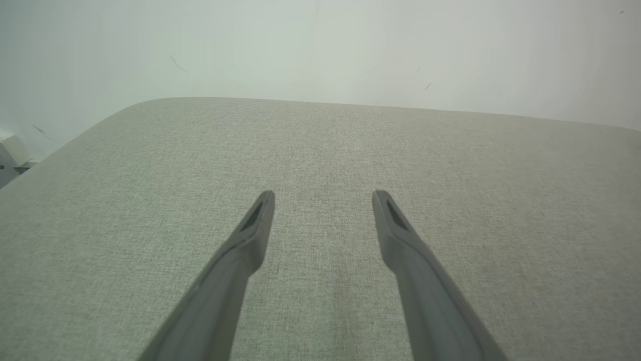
What is the distance between the camera and pixel 368,54? In cm, please.
53.5
Range to pixel 402,32? In cm, please.
50.8
For my depth test, please say which of pixel 378,125 and pixel 291,182 is the farther object.
pixel 378,125
Could you tell me how far apart pixel 291,182 and pixel 368,54 really are? In cm, please.
44.4
